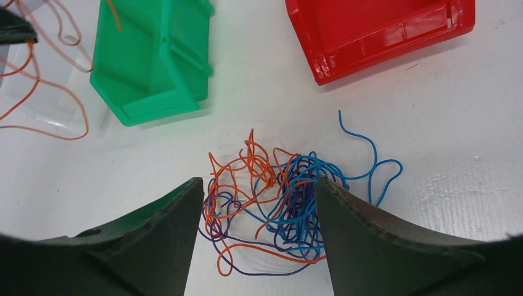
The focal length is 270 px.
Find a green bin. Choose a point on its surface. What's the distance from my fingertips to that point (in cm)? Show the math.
Where the fingertips would meet: at (259, 182), depth ≈ 14.9 cm
Green bin: at (151, 73), depth ≈ 37.9 cm
Ahead = object depth - fingertip depth = 37.9 - 14.9 = 23.0 cm
Right of the fingertips ≈ -15.7 cm
Down from the fingertips ≈ -12.8 cm
Straight-line distance = √(ahead² + right² + down²) = √(23.0² + (-15.7)² + (-12.8)²) = 30.6 cm
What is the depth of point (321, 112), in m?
0.261
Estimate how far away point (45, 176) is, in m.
0.460
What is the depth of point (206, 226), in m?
0.289
